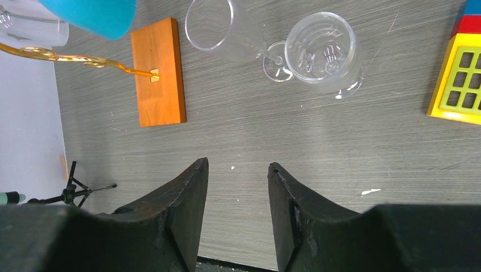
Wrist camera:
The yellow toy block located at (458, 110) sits 288 millimeters from the gripper's fingertips.
